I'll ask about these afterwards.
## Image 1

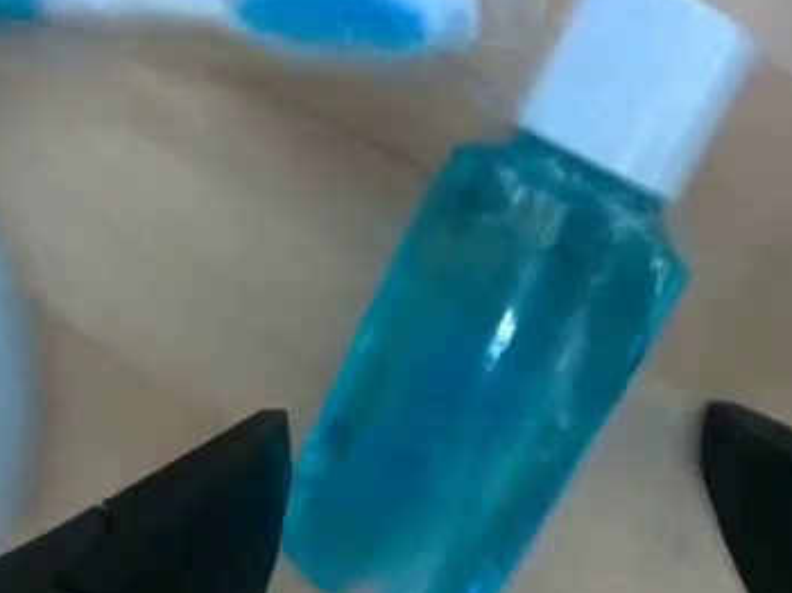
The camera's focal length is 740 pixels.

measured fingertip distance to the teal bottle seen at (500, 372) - 1.7 centimetres.
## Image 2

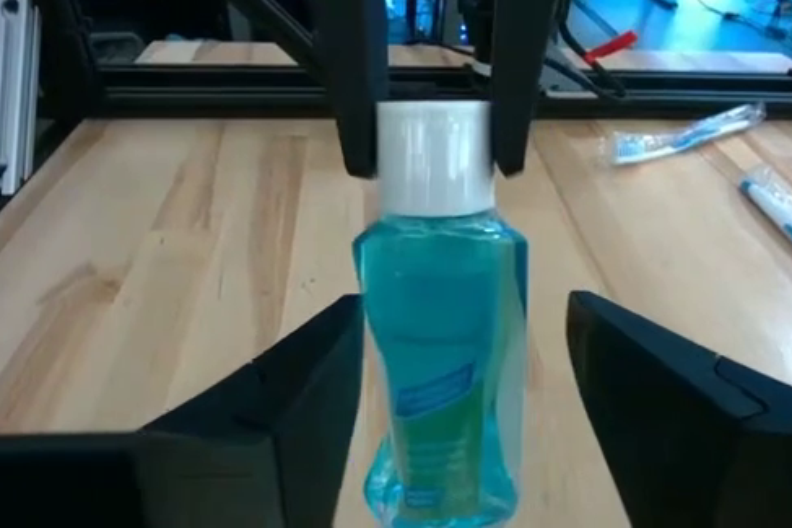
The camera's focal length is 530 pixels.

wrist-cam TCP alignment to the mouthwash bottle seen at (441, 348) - 0.8 centimetres left; 0.1 centimetres down.
